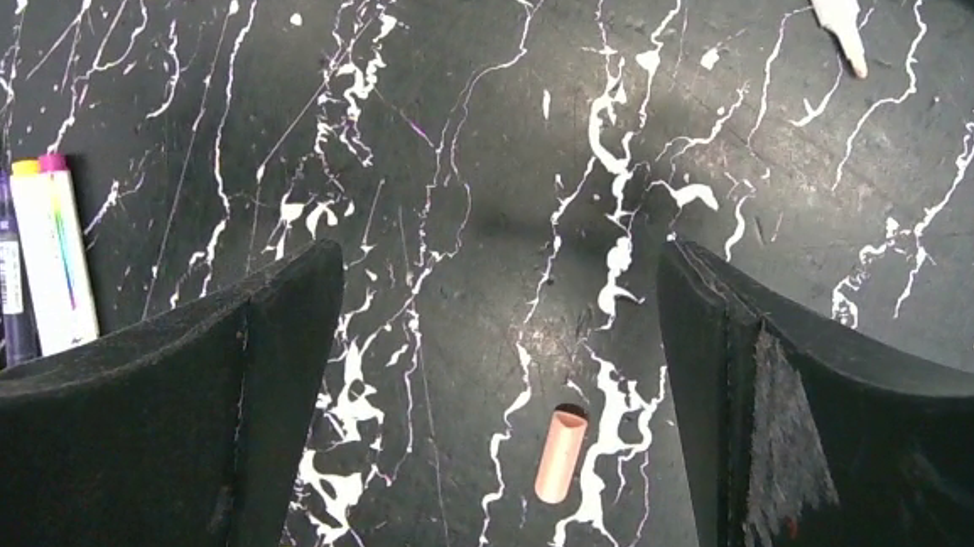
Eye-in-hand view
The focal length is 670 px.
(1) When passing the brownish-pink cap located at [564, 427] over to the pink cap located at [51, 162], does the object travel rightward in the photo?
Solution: no
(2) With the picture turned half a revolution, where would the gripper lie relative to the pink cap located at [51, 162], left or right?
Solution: left
